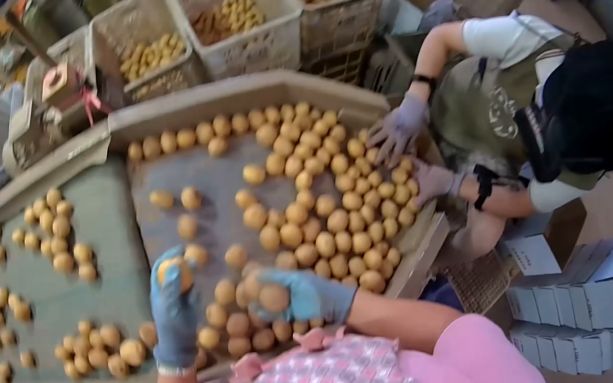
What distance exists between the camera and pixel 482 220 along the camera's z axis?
26.52 inches

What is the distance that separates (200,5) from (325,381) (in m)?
1.338

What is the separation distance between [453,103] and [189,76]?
0.825 meters

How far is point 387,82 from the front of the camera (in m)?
1.133

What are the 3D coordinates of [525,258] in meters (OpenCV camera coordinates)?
(1.015, 0.304, 1.058)

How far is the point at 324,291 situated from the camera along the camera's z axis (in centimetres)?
44.3

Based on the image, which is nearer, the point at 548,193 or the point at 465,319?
the point at 465,319

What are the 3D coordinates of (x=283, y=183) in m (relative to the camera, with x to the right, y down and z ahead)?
(-0.052, -0.017, 0.665)

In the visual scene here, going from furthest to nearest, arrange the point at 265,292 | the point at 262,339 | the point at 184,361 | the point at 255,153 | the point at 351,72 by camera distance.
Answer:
the point at 351,72 > the point at 255,153 > the point at 262,339 > the point at 265,292 > the point at 184,361

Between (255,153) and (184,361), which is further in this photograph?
(255,153)

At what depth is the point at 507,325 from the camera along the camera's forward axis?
4.388 ft

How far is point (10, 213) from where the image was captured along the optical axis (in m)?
0.493

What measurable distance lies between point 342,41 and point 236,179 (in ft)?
2.365

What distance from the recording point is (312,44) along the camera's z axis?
3.259 ft

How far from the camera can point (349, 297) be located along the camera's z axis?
43.3 centimetres

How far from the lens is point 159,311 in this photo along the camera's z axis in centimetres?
35.4

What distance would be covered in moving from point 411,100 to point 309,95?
0.794ft

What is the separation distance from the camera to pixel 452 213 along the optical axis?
836 mm

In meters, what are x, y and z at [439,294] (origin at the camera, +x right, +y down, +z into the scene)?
(0.540, 0.405, 1.051)

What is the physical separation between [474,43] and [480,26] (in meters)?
0.047

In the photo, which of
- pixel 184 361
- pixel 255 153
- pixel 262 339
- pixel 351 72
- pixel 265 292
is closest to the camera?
pixel 184 361

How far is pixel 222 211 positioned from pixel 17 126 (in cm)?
54.6

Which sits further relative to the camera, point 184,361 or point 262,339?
point 262,339
